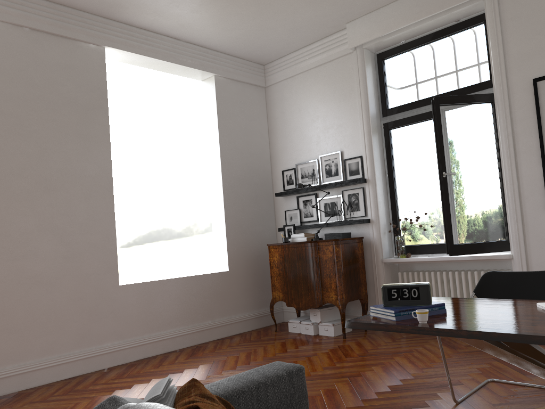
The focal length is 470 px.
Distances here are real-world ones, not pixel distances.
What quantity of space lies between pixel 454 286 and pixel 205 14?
436 cm

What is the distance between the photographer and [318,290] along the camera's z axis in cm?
588

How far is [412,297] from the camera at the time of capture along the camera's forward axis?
2674 mm

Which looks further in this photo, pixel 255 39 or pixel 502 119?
pixel 255 39

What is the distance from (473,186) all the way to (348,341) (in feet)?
7.40

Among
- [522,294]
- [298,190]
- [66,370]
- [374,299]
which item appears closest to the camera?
[522,294]

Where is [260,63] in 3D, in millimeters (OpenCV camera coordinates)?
(-185, -2344, 7295)

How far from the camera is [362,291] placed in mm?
5992

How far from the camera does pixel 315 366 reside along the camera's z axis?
458cm

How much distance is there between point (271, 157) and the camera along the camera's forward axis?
7.36 metres

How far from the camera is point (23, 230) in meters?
4.71

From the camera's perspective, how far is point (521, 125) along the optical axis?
4852 mm

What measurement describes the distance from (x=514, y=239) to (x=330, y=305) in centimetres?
238

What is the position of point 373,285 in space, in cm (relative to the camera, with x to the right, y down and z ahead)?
(131, 91, 611)

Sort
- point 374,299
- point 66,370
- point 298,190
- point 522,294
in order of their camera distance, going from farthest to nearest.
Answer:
point 298,190 → point 374,299 → point 66,370 → point 522,294

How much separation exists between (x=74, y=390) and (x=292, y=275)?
2866 millimetres

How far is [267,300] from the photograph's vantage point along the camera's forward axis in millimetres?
7034

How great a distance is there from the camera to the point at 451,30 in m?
5.61

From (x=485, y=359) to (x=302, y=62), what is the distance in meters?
4.58

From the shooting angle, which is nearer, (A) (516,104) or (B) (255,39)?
(A) (516,104)

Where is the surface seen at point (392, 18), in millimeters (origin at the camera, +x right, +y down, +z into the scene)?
(1449, -2364, 5697)

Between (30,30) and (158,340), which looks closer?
(30,30)

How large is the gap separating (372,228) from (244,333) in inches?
89.6
